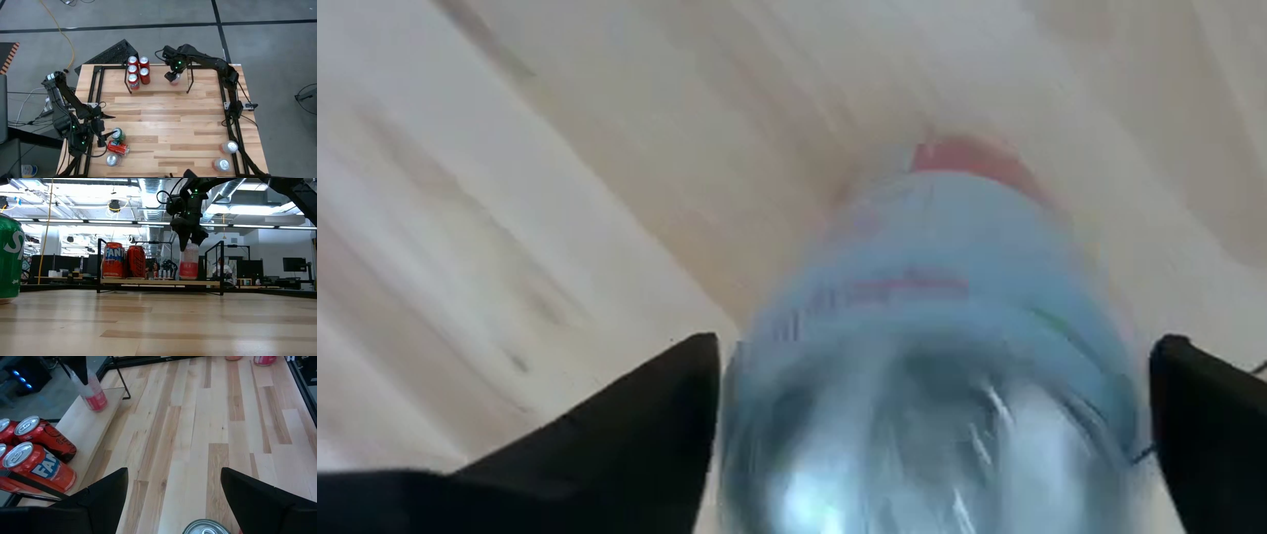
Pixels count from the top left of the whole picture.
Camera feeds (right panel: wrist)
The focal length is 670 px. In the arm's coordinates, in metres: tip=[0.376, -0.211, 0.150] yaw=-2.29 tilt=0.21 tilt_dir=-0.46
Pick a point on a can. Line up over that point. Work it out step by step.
Can: at (930, 403)
Going straight down, the gripper lands at: (941, 365)
Error right in the picture ~ -0.002 m
Error up in the picture ~ -0.001 m
Picture right, in the arm's axes = (cos(yaw), sin(yaw)) = (cos(-2.29), sin(-2.29)) = (-0.659, -0.752)
Picture up, in the arm's axes = (-sin(yaw), cos(yaw)) = (0.752, -0.659)
Move = error right * picture right + error up * picture up = -0.002 * (-0.659, -0.752) + (-0.001) * (0.752, -0.659) = (0.001, 0.002) m
New position = tip + move = (0.376, -0.211) + (0.001, 0.002) = (0.377, -0.209) m
Distance to move = sqrt(0.001**2 + 0.002**2) = 0.002 m
Lined up before the move (within 0.02 m)? 0.002 < 0.02, so yes
